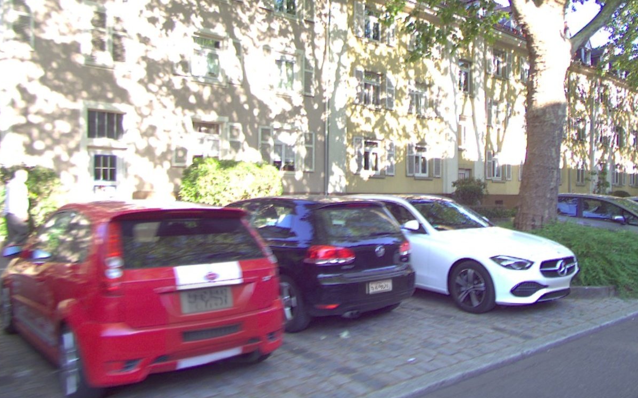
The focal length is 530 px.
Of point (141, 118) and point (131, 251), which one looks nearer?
point (131, 251)

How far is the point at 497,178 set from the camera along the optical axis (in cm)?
2985

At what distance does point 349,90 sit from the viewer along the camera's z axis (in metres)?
22.8

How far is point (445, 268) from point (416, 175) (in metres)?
18.8

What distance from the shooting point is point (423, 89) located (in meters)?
26.1

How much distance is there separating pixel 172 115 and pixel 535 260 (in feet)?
45.2

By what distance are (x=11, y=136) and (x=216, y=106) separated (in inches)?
249

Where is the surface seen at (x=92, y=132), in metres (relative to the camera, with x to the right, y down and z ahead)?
(-6.83, -1.96, 16.16)

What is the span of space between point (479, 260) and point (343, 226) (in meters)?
1.94

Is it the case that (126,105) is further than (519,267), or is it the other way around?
(126,105)

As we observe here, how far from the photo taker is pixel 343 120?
22.1 metres

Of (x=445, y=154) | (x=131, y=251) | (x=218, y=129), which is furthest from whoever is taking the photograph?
(x=445, y=154)

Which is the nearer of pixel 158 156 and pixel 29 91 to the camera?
pixel 29 91

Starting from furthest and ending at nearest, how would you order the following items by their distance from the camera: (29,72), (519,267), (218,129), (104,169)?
(218,129) > (104,169) > (29,72) > (519,267)

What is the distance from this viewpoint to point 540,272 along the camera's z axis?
641cm

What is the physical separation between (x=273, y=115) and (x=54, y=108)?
750cm

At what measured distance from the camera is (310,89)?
69.0 ft

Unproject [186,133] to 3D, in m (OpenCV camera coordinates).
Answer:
(-4.43, -2.11, 17.76)

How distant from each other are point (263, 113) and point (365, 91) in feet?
19.0

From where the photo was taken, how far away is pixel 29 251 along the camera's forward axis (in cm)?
534

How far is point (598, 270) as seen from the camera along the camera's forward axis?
7.84 m

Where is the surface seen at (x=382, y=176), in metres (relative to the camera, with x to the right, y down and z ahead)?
(2.92, -1.00, 24.07)

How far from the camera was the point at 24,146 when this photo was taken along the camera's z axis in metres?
14.8
